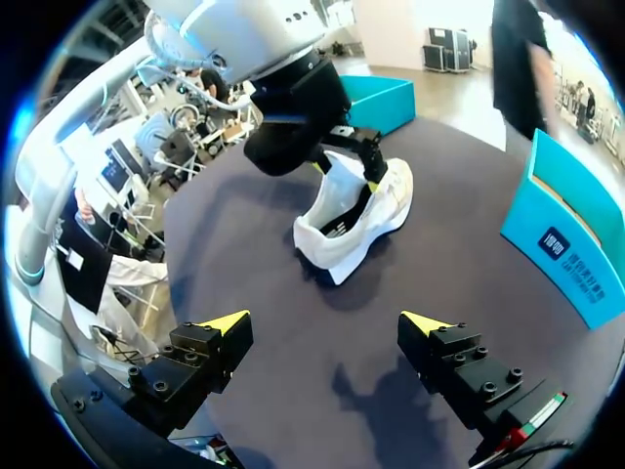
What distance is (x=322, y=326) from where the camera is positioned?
0.985ft

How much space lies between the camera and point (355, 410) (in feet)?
0.701

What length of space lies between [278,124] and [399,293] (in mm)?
280

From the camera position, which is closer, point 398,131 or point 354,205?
point 354,205

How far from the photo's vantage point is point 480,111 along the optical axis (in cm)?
195.6

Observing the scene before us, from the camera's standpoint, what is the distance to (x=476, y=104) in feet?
6.921

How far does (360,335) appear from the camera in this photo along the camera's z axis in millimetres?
278

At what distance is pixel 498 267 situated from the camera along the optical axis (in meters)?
0.264

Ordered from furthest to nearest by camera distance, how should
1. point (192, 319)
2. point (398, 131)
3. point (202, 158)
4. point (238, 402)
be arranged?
point (202, 158), point (398, 131), point (192, 319), point (238, 402)

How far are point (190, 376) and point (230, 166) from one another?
0.790 metres

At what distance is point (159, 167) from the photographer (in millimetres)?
2008

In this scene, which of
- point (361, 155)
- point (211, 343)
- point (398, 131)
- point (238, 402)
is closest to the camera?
point (211, 343)

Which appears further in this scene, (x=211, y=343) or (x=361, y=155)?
(x=361, y=155)

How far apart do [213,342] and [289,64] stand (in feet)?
0.601

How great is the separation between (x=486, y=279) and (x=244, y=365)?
0.436 metres

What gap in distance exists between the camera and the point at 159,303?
1.447 metres

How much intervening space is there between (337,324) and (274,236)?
0.227 metres

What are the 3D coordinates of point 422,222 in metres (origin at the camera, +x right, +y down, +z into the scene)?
(0.180, -0.034, 0.356)

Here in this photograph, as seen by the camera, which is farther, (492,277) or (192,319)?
(192,319)

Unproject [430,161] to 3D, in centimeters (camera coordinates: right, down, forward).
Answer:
(25.9, -19.6, 43.9)

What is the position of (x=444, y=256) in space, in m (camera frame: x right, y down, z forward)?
(0.201, 0.028, 0.308)

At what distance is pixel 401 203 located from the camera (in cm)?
34.2

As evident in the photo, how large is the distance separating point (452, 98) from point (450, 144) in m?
3.258
